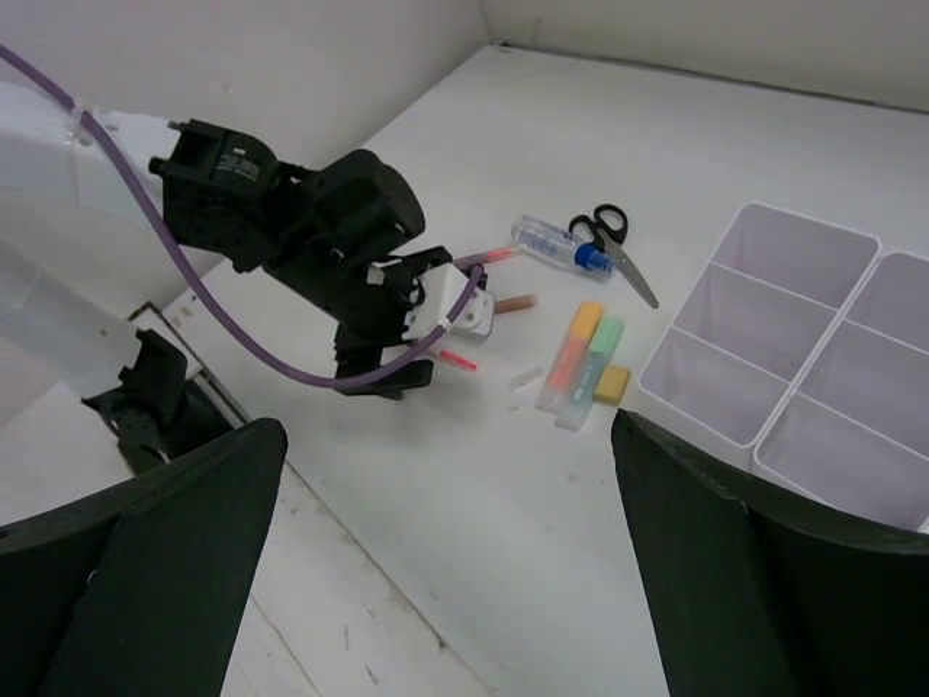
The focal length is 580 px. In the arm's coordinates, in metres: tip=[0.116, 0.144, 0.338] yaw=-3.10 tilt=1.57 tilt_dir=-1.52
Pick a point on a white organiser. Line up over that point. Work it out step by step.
White organiser: pixel (794, 349)
Where the gripper would land: (608, 672)
Gap right in the image ≈ 0.173 m
Gap up in the image ≈ 0.187 m
Image right, in the arm's axes = (cos(yaw), sin(yaw)) = (cos(-3.10), sin(-3.10)) = (-0.999, -0.042)
Image up, in the arm's axes = (-sin(yaw), cos(yaw)) = (0.042, -0.999)
Move = gap right * image right + gap up * image up = 0.173 * (-0.999, -0.042) + 0.187 * (0.042, -0.999) = (-0.165, -0.194) m
Target = tip + move = (0.116, 0.144) + (-0.165, -0.194) = (-0.049, -0.050) m
Distance to move = sqrt((-0.165)^2 + (-0.194)^2) = 0.255 m
Lined up already (within 0.02 m)? 0.255 >= 0.02, so no
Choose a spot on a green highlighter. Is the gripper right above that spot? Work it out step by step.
Green highlighter: pixel (607, 334)
Where the gripper would land: (608, 672)
Gap right in the image ≈ 0.044 m
Gap up in the image ≈ 0.272 m
Image right, in the arm's axes = (cos(yaw), sin(yaw)) = (cos(-3.10), sin(-3.10)) = (-0.999, -0.042)
Image up, in the arm's axes = (-sin(yaw), cos(yaw)) = (0.042, -0.999)
Move = gap right * image right + gap up * image up = 0.044 * (-0.999, -0.042) + 0.272 * (0.042, -0.999) = (-0.033, -0.274) m
Target = tip + move = (0.116, 0.144) + (-0.033, -0.274) = (0.083, -0.130) m
Distance to move = sqrt((-0.033)^2 + (-0.274)^2) = 0.276 m
Lined up (within 0.02 m)? 0.276 >= 0.02, so no
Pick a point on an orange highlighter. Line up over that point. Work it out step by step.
Orange highlighter: pixel (559, 381)
Where the gripper would land: (608, 672)
Gap right in the image ≈ -0.005 m
Gap up in the image ≈ 0.234 m
Image right, in the arm's axes = (cos(yaw), sin(yaw)) = (cos(-3.10), sin(-3.10)) = (-0.999, -0.042)
Image up, in the arm's axes = (-sin(yaw), cos(yaw)) = (0.042, -0.999)
Move = gap right * image right + gap up * image up = -0.005 * (-0.999, -0.042) + 0.234 * (0.042, -0.999) = (0.015, -0.234) m
Target = tip + move = (0.116, 0.144) + (0.015, -0.234) = (0.131, -0.090) m
Distance to move = sqrt(0.015^2 + (-0.234)^2) = 0.234 m
Lined up already (within 0.02 m)? 0.234 >= 0.02, so no
